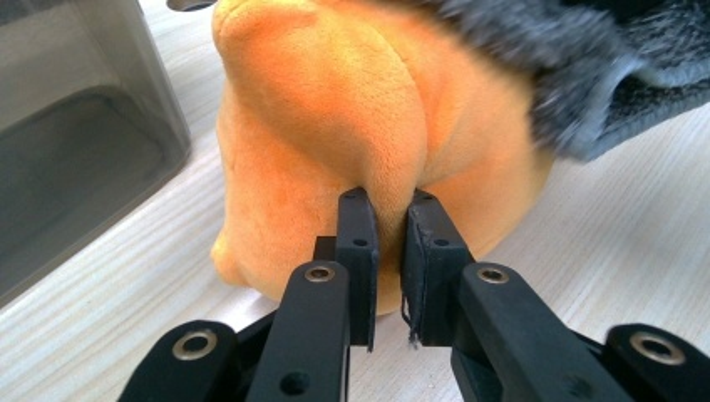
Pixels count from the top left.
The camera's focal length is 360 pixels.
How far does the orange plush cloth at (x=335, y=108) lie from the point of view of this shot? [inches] Roughly 3.1 inches
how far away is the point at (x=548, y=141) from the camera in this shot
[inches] Roughly 4.4 inches
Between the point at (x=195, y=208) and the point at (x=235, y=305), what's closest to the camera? The point at (x=235, y=305)
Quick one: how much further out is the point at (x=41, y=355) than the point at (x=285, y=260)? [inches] Roughly 2.1 inches
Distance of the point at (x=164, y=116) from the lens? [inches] Roughly 7.1 inches
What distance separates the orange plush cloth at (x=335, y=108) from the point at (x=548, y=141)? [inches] Roughly 2.8 inches
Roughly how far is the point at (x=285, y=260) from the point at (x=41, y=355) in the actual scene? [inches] Roughly 5.3 inches
